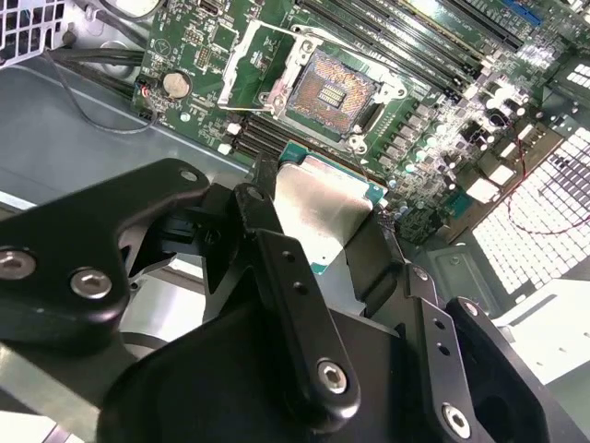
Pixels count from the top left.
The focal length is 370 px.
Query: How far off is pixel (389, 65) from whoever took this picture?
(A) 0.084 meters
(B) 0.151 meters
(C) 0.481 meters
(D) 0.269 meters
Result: D
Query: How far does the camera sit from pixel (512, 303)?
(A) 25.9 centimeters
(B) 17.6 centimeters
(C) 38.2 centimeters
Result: A
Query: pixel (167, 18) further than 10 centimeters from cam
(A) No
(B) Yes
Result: B
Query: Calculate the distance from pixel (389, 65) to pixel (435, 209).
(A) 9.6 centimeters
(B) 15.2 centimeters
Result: B
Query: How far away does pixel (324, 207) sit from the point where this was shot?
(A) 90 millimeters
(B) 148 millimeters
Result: B
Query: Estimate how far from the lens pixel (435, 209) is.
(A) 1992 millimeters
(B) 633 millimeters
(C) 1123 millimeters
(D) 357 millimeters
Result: D
